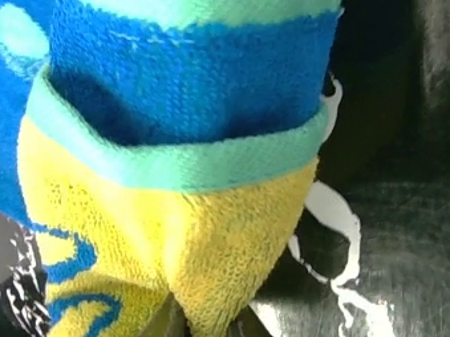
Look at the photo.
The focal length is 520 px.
The horizontal offset in the image from the tool tip to the cloth at column 166, row 231 is 0.8 cm to the left.
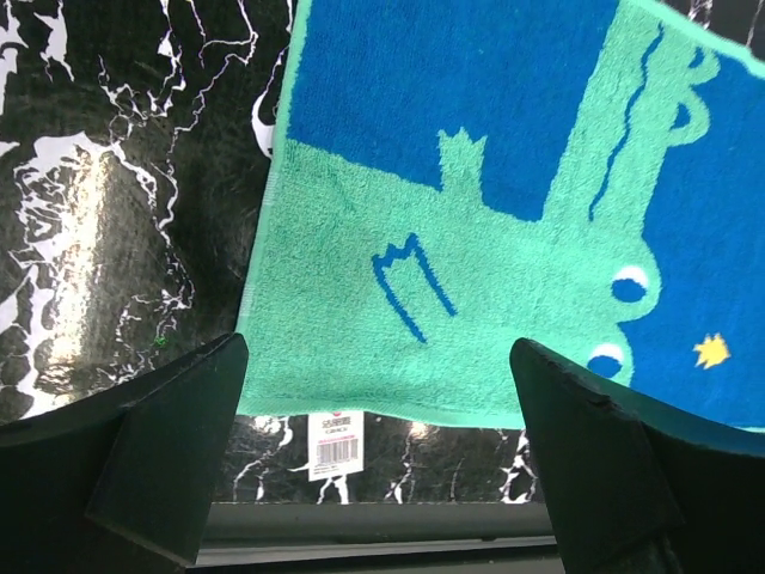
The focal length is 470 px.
The horizontal offset in the image from the tool tip to the towel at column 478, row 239 is 5.2 cm to the right.
